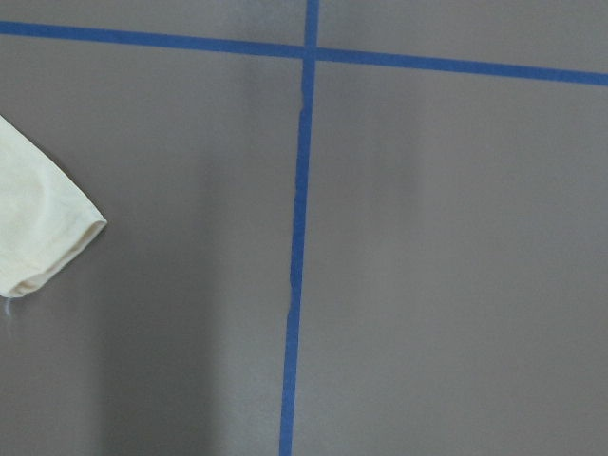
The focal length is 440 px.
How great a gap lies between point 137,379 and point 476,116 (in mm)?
337

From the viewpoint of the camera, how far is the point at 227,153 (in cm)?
34.1

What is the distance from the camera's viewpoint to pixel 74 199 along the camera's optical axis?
1.074 feet

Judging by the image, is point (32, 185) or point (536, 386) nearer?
point (32, 185)

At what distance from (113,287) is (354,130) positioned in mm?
223

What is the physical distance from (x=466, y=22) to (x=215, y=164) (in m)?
0.233

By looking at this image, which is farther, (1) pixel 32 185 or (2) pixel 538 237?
(2) pixel 538 237

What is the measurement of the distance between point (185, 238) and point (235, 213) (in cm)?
4.3

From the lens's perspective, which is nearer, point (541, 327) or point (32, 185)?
point (32, 185)

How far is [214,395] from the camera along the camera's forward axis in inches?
13.34

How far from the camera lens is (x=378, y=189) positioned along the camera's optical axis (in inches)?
13.73

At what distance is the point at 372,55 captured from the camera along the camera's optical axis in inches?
13.76

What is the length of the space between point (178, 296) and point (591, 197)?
13.47 inches

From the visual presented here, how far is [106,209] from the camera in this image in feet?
1.102

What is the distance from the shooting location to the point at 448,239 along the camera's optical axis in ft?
1.154

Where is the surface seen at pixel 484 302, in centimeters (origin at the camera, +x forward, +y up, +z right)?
(35.3, -6.1, 14.4)

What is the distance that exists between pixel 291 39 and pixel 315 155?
93 mm

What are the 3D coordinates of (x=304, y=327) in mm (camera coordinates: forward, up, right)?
(344, -79, -1)

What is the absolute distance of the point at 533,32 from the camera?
35.8 centimetres

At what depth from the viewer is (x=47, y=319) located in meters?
0.332

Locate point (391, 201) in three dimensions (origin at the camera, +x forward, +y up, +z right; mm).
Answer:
(349, 20, 69)
